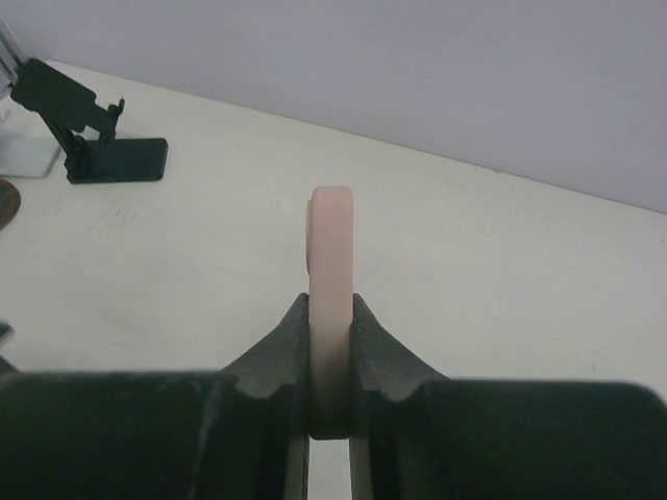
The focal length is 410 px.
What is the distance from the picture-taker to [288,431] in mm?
65

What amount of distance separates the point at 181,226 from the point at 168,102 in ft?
0.75

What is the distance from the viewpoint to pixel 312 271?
0.12 m

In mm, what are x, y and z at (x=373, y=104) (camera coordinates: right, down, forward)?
(51, -196, 529)

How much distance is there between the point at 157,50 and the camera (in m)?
0.56

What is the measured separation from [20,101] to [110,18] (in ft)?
0.71

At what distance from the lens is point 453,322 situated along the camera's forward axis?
0.43 meters

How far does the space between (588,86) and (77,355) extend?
0.59 metres

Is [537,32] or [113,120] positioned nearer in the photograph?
[537,32]

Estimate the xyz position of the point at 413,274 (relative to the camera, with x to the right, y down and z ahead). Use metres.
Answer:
(0.089, 0.022, 0.459)

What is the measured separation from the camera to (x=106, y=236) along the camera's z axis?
1.519 ft

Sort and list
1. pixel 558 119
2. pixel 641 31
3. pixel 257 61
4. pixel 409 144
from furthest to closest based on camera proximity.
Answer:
pixel 409 144 → pixel 257 61 → pixel 558 119 → pixel 641 31

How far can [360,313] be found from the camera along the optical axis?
0.394ft

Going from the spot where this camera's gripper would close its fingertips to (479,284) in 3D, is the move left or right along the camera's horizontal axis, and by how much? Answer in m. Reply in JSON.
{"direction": "right", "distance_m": 0.165}

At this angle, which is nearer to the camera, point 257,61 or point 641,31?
point 641,31

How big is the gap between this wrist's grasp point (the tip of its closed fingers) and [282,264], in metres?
0.31

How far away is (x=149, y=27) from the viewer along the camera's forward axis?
53.1 cm

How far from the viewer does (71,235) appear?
46.1cm

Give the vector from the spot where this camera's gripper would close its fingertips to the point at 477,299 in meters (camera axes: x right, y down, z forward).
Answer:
(0.159, 0.031, 0.297)

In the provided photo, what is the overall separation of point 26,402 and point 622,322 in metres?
0.54

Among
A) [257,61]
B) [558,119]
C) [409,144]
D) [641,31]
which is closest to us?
[641,31]

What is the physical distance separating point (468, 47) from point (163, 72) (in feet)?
1.39

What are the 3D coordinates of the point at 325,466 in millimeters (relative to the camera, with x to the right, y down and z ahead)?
(-8, 184, 352)

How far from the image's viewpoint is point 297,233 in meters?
0.48

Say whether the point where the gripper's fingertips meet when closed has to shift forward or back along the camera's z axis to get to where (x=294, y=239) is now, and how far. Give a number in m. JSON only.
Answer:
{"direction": "forward", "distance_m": 0.326}

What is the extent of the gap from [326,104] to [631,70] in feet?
1.12

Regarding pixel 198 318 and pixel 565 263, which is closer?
pixel 198 318
